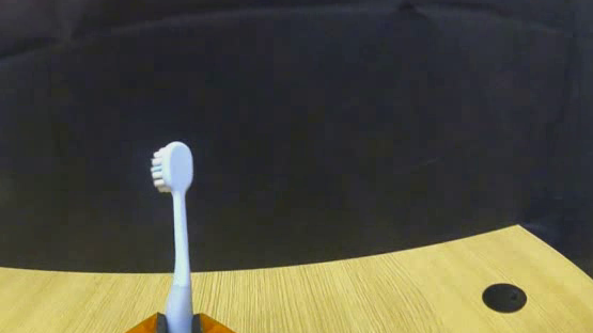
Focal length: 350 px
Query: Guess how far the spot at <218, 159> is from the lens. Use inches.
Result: 12.4 inches
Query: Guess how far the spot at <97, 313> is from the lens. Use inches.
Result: 10.6 inches
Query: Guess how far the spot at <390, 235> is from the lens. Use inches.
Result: 14.5 inches
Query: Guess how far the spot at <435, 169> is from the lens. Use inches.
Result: 13.6 inches
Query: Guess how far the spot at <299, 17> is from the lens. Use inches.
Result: 10.9 inches
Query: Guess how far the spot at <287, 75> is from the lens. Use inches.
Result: 11.6 inches
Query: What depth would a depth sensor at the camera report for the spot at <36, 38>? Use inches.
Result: 9.5 inches
